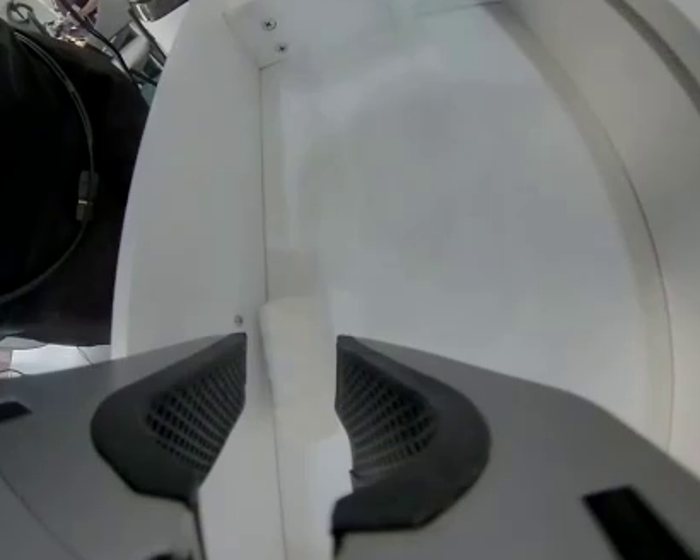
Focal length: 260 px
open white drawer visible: Y
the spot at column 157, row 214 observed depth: 10 centimeters
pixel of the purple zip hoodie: No purple zip hoodie visible
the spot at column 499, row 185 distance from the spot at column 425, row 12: 18 centimeters
